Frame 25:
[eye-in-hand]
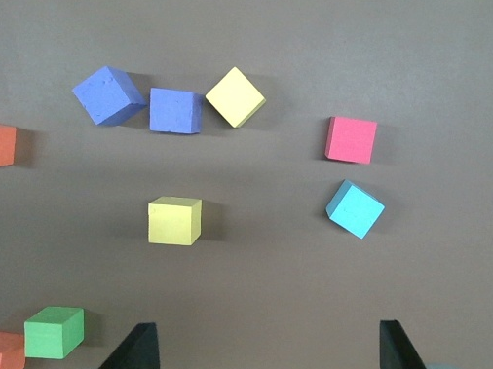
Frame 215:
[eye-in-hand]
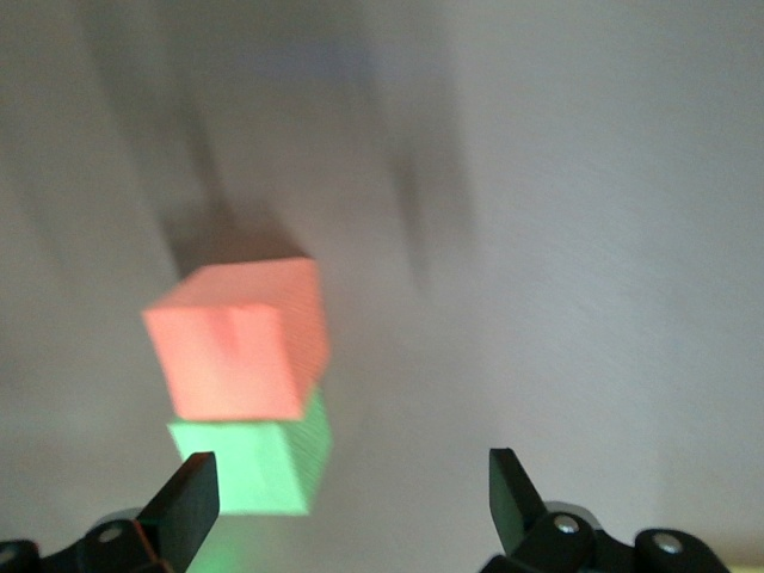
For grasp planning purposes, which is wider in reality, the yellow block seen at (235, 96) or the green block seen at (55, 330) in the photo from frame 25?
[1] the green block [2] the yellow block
1
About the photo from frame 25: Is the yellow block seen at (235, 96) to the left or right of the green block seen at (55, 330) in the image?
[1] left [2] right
2
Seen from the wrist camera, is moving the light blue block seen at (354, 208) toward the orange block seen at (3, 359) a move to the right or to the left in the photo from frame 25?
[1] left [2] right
1
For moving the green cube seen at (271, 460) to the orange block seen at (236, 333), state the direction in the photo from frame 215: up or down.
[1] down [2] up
2
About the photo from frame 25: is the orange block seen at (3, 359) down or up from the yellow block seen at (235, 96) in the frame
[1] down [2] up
1
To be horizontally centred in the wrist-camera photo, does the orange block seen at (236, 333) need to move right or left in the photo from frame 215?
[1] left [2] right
2
